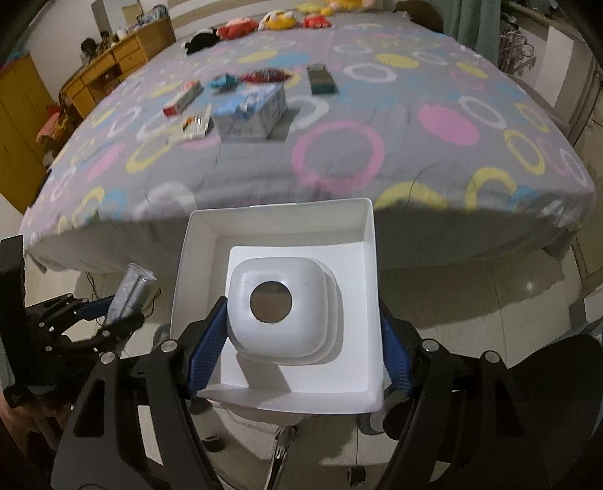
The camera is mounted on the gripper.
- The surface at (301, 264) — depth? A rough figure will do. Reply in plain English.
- It's about 0.11 m away.
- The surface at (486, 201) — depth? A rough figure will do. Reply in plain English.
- It's about 0.20 m away.
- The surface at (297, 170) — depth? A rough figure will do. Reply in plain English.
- It's about 0.23 m away.
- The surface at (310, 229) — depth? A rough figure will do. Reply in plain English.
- It's about 0.13 m away.
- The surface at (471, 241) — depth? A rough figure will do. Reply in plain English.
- It's about 0.26 m away.
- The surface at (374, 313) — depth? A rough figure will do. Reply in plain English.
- It's about 0.10 m away.
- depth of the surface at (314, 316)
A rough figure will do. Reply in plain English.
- Roughly 0.10 m from the viewpoint.
